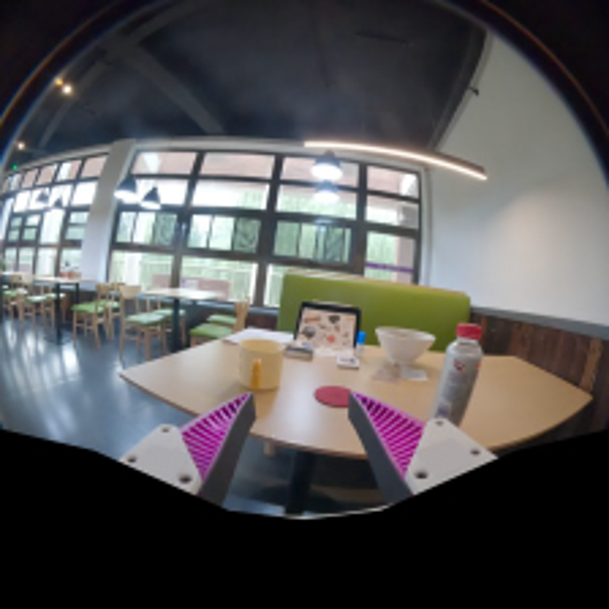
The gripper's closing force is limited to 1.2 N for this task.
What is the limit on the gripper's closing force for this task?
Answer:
1.2 N
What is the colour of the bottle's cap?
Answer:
Red
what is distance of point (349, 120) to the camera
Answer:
Point (349, 120) sits about 2.23 m away.
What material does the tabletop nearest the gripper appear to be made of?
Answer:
The tabletop appears to be made of wood or a wood-effect laminate.
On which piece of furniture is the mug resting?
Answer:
The table
